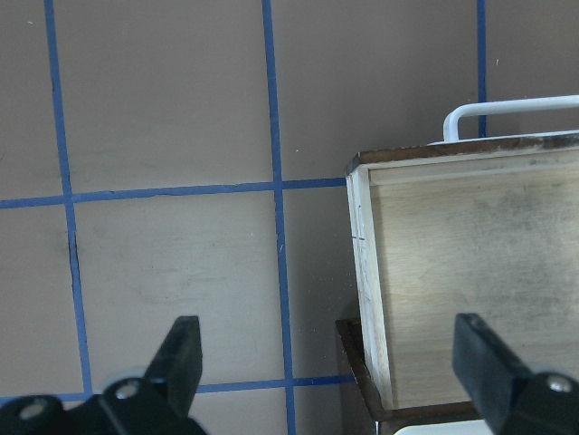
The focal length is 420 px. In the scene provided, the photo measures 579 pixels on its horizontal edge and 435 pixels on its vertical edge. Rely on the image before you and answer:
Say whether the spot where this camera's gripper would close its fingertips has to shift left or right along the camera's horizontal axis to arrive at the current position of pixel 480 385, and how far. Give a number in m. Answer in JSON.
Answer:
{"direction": "right", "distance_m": 0.041}

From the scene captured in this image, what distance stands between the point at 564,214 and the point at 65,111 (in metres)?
0.52

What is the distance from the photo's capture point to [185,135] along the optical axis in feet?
1.57

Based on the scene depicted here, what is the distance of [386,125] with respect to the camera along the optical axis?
1.584 ft

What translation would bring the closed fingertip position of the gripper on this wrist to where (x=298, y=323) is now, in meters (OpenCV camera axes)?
(-0.010, 0.088, 0.340)

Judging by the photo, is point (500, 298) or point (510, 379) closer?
point (510, 379)

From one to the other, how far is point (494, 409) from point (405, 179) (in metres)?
0.28

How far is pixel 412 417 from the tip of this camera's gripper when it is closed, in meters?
0.18

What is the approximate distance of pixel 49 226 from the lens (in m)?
0.48

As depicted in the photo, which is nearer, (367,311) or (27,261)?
(367,311)

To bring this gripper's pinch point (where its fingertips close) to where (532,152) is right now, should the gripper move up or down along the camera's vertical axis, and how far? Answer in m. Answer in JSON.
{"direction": "up", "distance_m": 0.088}

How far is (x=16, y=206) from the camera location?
47.7cm

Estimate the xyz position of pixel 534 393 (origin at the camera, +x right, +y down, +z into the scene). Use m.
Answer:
(0.053, 0.040, 0.094)

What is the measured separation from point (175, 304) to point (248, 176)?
6.73 inches

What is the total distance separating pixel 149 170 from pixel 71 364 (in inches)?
9.71

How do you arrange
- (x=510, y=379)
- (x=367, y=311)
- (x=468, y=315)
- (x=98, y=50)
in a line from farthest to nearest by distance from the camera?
1. (x=98, y=50)
2. (x=367, y=311)
3. (x=468, y=315)
4. (x=510, y=379)

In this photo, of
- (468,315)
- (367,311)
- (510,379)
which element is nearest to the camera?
(510,379)

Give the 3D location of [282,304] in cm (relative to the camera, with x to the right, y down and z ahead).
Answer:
(-1.7, 10.4, 49.7)

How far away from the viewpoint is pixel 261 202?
486mm

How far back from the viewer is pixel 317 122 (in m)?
0.48

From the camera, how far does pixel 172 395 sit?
4.41 inches

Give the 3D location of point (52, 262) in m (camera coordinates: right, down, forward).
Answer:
(-0.280, 0.053, 0.485)

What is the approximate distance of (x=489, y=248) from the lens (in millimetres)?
378

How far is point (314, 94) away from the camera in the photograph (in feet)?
1.57

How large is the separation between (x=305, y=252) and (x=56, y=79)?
0.34 metres

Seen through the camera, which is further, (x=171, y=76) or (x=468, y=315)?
(x=171, y=76)

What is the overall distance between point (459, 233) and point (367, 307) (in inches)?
4.18
